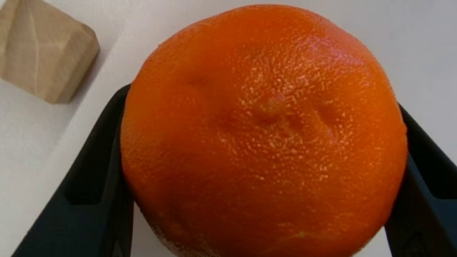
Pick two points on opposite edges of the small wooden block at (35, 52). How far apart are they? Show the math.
Actual size ≈ 2.5 cm
Edges: (16, 86), (60, 10)
Size in the image = sqrt((60 - 16)^2 + (86 - 10)^2) = 88 px
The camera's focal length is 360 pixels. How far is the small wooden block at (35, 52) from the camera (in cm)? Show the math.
Depth = focal length * actual size / size in the image = 360 * 2.5 / 88 = 10.2 cm
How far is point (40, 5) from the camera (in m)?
0.10
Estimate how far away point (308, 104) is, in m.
0.07
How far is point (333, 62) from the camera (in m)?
0.07
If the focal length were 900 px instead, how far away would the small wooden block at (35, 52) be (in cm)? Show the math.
Depth = focal length * actual size / size in the image = 900 * 2.5 / 88 = 25.6 cm
